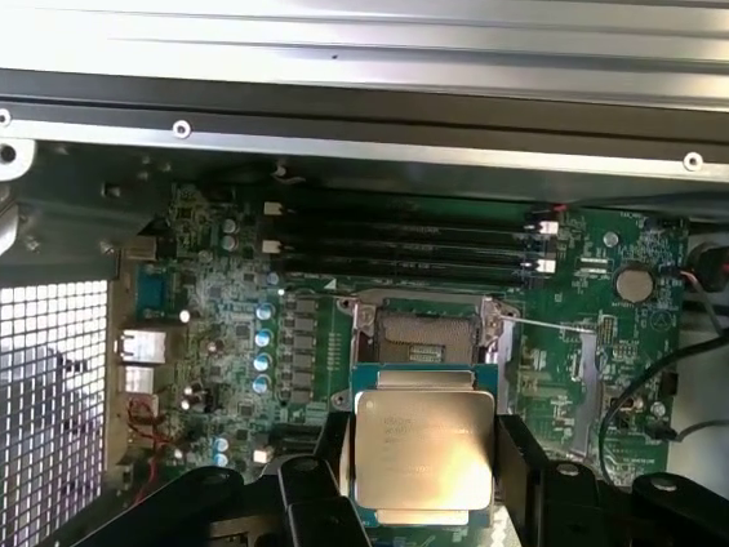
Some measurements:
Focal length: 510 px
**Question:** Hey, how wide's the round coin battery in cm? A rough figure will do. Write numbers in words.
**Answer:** two centimetres

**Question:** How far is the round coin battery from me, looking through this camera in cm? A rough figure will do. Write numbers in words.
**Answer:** twenty-eight centimetres

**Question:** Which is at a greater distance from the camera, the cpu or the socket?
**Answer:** the socket

